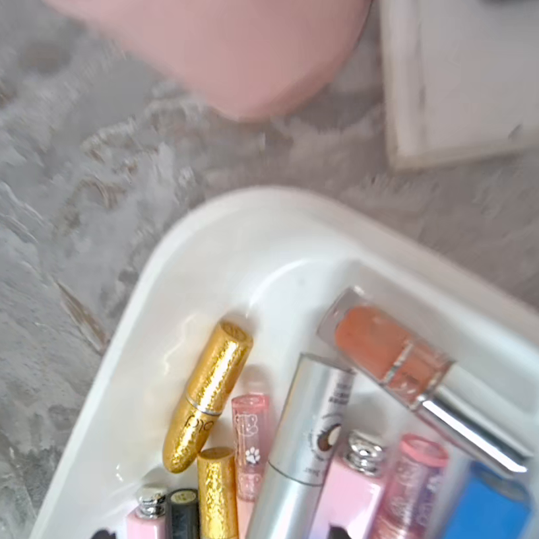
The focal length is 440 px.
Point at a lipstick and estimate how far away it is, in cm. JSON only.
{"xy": [374, 340], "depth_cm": 16.3}
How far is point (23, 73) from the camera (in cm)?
29.2
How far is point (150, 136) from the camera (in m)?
0.240
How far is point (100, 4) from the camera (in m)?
0.122
